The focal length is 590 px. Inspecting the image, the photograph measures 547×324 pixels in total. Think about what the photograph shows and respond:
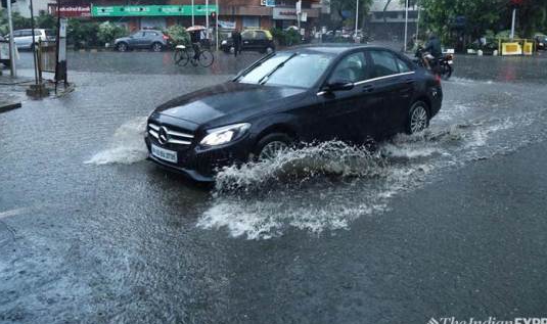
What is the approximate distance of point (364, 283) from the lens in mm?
4196

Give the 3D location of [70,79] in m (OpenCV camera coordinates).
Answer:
(-6.79, -2.77, 19.60)

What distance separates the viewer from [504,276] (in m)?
4.29

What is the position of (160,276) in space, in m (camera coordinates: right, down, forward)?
(-0.84, 0.84, 4.35)

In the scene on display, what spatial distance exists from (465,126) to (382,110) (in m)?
3.29

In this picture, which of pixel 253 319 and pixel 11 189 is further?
pixel 11 189

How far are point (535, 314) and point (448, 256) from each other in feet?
3.24

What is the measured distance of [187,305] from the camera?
154 inches

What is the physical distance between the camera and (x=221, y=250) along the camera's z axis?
15.7ft

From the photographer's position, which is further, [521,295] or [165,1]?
[165,1]

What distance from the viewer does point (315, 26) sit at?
7499 centimetres

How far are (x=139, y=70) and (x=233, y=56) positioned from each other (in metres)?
11.1

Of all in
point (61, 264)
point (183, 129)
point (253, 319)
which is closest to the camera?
point (253, 319)

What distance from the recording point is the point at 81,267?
451 centimetres

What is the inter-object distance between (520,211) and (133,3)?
57.9 metres

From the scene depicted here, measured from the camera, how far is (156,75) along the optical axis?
20723 millimetres

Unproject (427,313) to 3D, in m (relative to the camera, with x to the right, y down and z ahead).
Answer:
(0.98, 0.96, 3.76)

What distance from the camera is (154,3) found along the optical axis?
5843cm

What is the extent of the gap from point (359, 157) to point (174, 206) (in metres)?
2.52

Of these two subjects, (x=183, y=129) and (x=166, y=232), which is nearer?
(x=166, y=232)

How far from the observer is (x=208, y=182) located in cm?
623

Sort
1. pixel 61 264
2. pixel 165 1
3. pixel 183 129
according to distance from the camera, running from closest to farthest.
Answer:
pixel 61 264 → pixel 183 129 → pixel 165 1

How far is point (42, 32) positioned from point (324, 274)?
3794 centimetres
